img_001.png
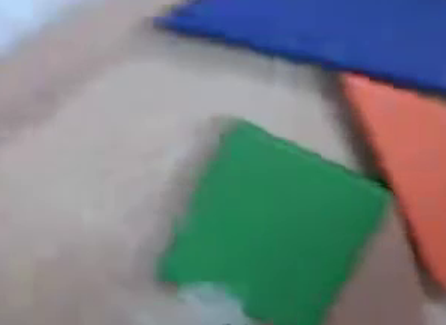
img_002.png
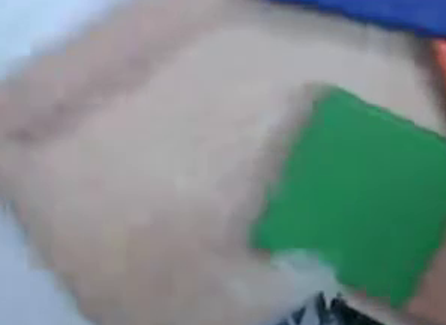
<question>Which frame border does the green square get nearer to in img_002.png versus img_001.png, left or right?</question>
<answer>right</answer>
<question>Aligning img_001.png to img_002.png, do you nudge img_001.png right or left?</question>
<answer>right</answer>
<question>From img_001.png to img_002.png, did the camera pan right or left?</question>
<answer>left</answer>
